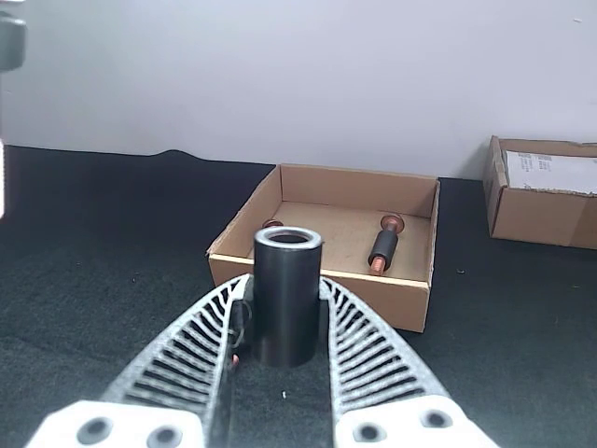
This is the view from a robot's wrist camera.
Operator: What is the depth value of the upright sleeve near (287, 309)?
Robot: around 115 millimetres
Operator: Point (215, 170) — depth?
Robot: around 546 millimetres
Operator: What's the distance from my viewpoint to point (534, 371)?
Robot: around 254 millimetres
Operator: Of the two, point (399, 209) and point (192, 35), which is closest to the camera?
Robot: point (399, 209)
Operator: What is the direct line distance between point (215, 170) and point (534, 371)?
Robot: around 412 millimetres
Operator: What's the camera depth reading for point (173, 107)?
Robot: around 531 millimetres
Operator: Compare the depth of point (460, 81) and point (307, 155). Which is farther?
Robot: point (307, 155)
